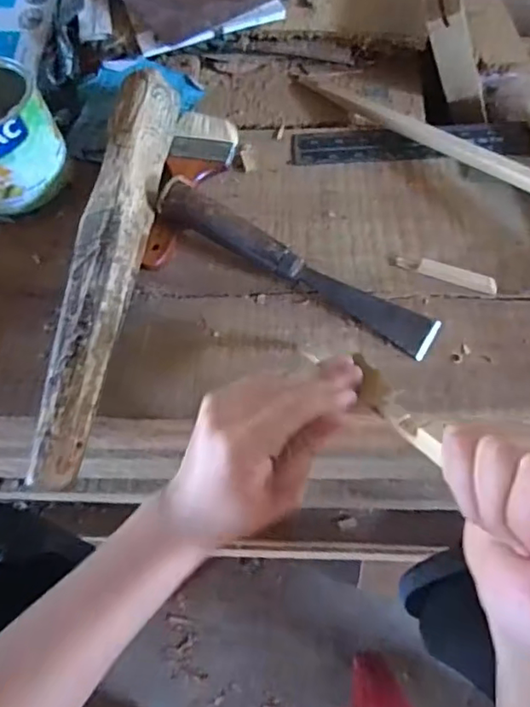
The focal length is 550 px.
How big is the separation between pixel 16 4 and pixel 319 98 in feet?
1.168

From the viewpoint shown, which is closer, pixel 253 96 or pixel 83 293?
pixel 83 293

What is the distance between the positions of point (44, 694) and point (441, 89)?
1.919 feet

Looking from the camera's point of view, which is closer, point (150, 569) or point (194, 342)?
point (150, 569)

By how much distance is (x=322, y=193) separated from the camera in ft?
1.654

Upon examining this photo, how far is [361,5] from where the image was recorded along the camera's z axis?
530 millimetres

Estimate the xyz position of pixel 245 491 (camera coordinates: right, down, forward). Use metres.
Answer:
(-0.010, 0.074, 0.332)

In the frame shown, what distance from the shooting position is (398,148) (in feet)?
1.702

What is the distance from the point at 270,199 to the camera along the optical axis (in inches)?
19.92

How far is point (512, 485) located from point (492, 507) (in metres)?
0.016

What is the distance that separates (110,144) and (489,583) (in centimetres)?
43.8

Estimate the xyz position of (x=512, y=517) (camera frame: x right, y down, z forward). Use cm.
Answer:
(9.8, 6.2, 22.9)

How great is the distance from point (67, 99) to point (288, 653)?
2.777 ft

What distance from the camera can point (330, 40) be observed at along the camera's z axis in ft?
1.777

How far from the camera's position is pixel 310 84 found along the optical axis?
557 mm

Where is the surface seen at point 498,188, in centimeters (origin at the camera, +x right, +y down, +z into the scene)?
(21.8, -15.6, 49.0)

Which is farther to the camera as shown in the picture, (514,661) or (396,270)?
(396,270)

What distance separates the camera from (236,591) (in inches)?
38.51

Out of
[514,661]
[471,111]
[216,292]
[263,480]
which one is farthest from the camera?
[471,111]

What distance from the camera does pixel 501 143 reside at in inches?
19.95

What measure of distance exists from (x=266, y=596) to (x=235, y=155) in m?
0.725

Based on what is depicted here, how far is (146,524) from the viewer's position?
355 millimetres

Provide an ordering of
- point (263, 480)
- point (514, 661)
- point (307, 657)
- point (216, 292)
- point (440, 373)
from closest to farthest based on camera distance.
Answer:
1. point (514, 661)
2. point (263, 480)
3. point (440, 373)
4. point (216, 292)
5. point (307, 657)
